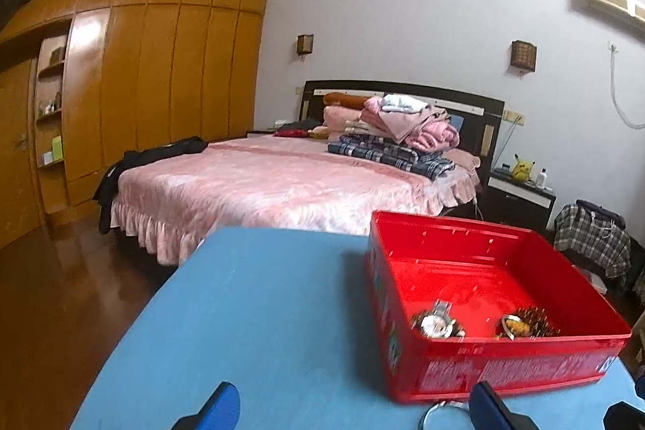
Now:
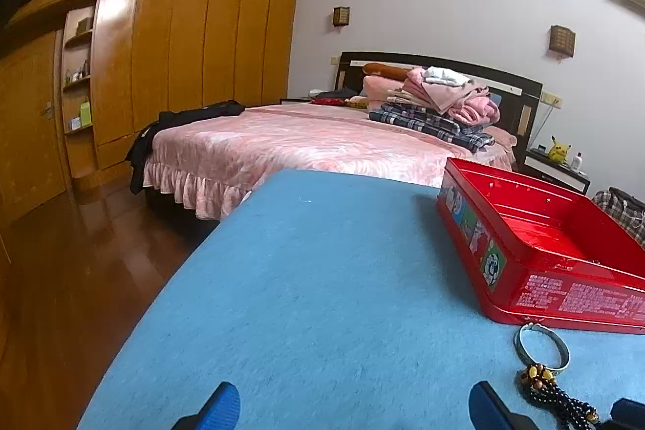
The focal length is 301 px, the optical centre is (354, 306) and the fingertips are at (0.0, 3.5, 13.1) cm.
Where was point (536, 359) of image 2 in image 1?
out of view
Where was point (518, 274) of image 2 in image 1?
[417, 362]
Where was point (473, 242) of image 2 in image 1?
[383, 316]
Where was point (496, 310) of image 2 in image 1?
[401, 393]
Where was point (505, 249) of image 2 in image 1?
[401, 338]
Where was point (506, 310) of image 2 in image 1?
[411, 393]
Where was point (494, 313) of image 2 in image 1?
[400, 396]
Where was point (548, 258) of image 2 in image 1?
[448, 346]
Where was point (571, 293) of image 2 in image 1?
[487, 371]
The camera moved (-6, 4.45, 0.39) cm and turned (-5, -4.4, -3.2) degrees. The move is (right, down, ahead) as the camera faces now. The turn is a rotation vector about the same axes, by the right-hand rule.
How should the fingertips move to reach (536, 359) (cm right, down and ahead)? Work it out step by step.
Match in image 1: out of view, so can't triangulate
Depth by eye ≈ 18.7 cm
Right of the camera ≈ 13.2 cm
Down from the camera ≈ 3.8 cm
From the fingertips = (right, down, depth) - fingertips = (13.2, 3.8, 18.7) - (0.0, 3.5, 13.1) = (13.2, 0.3, 5.6) cm
Is that point where the fingertips would close? no
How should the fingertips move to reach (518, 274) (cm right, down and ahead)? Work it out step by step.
Match in image 1: (417, 362)
Lens distortion: too large to triangulate
Depth by eye ≈ 18.3 cm
Right of the camera ≈ 11.2 cm
Down from the camera ≈ -2.2 cm
From the fingertips = (right, down, depth) - fingertips = (11.2, -2.2, 18.3) - (0.0, 3.5, 13.1) = (11.2, -5.7, 5.2) cm
Is that point where the fingertips would close? no
